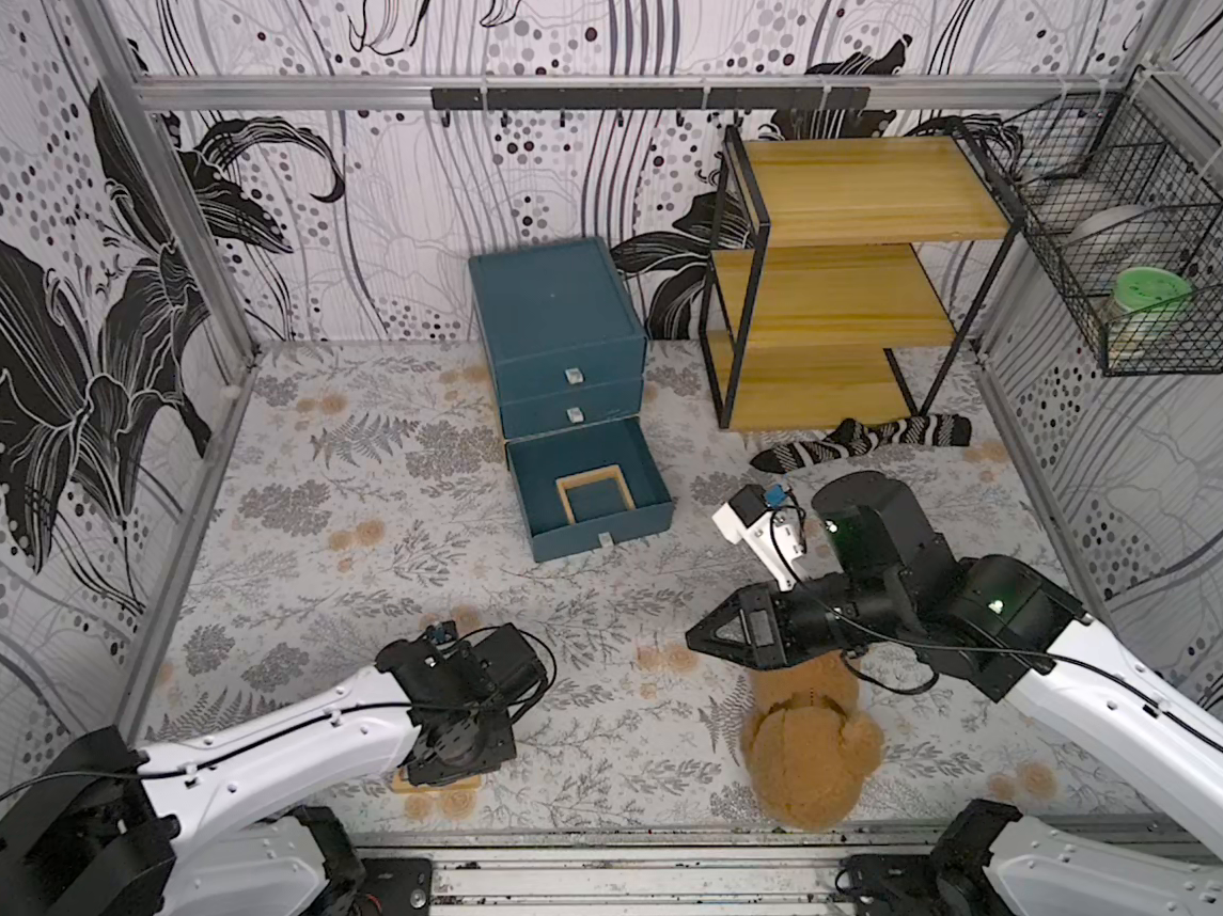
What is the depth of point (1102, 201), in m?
0.900
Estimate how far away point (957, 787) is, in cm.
81.7
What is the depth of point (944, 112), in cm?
99.2
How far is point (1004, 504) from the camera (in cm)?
105.0
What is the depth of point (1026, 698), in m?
0.485
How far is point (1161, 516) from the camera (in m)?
0.913
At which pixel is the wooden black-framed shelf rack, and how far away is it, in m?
(817, 262), 1.136 m
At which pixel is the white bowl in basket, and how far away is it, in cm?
(1131, 236), 80.5 cm
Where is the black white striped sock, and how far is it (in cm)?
(849, 439), 109.4 cm
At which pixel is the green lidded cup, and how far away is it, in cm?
(1139, 288), 80.9 cm
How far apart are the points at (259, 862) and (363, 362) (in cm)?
76.9
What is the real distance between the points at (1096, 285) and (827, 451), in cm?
36.7
